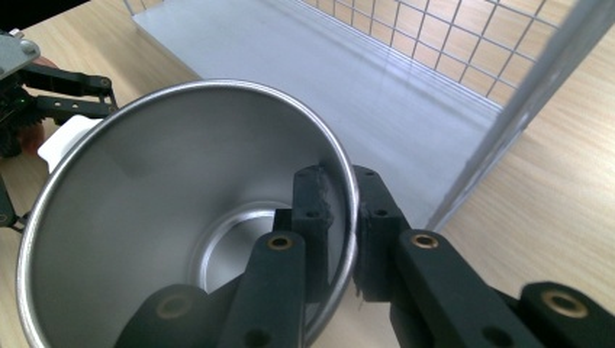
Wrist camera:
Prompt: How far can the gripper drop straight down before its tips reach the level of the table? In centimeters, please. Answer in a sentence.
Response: I'd estimate 11.2 centimeters.

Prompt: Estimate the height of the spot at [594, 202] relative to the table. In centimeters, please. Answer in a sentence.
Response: It's 0.0 centimeters up.

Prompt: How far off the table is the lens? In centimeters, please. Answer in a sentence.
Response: The camera is at 21.2 centimeters.

